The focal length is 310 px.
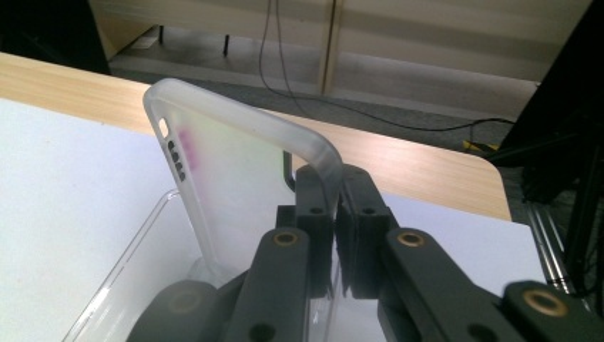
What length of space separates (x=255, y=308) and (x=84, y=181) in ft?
0.89

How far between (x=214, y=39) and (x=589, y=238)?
1.99 m

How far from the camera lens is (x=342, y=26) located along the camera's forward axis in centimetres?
126.9

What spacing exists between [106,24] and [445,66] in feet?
5.63

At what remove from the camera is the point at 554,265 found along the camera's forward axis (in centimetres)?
102.1

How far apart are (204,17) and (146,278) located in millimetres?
1384

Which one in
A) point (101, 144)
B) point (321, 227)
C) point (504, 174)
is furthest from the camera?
point (504, 174)

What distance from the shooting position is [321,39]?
1325mm

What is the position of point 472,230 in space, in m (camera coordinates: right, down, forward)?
(0.138, 0.048, 0.249)

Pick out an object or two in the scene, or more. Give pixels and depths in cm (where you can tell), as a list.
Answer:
- case (235, 177)
- bin (121, 262): 21.4 cm

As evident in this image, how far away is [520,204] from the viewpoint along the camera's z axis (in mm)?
1186

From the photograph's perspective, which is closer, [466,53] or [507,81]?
[466,53]

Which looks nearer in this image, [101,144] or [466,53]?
[101,144]

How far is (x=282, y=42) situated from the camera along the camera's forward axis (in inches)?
53.49

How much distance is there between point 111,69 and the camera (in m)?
1.65

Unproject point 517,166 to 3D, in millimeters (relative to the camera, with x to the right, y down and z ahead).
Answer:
(792, -16, 1125)

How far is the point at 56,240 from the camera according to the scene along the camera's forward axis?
22.2 cm

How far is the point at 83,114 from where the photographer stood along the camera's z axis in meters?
0.35
